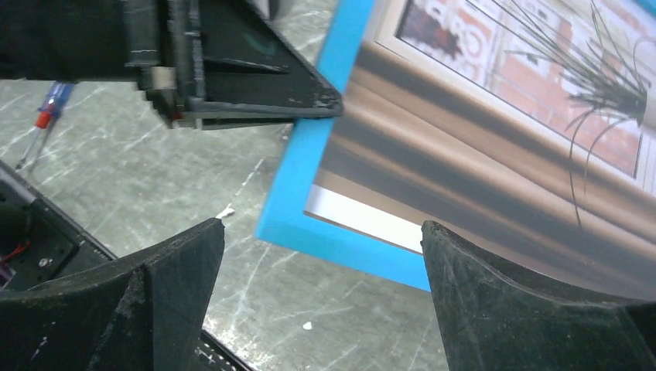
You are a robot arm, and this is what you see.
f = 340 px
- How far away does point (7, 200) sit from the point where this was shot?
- Looks like 18.3 in.
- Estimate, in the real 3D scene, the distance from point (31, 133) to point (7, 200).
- Approximately 4.9 in.
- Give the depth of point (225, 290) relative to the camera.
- Close to 16.0 in.
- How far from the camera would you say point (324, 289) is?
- I'd estimate 15.5 in.
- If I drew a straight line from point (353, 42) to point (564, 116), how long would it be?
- Somewhere around 7.8 in.
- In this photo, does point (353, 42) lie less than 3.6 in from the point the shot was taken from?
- nope
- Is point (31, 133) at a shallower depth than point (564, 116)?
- nope
